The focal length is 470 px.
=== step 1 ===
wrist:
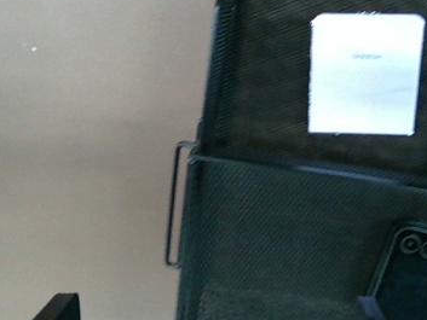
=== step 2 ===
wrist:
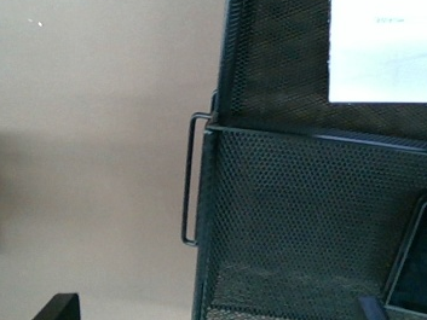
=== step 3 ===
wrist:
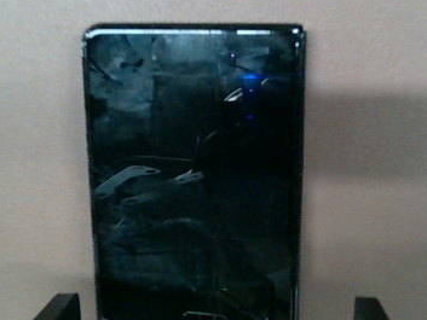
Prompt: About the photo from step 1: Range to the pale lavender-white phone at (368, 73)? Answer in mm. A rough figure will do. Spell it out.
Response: three hundred eleven millimetres

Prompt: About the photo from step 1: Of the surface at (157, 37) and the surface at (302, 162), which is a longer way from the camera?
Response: the surface at (157, 37)

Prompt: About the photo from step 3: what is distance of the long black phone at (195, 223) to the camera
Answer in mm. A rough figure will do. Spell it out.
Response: one hundred sixty-three millimetres

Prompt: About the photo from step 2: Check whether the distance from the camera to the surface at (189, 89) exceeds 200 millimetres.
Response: yes

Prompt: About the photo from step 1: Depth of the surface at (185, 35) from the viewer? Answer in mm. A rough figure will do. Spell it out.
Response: four hundred two millimetres

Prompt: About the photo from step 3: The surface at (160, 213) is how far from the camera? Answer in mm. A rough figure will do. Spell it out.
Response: one hundred sixty-three millimetres

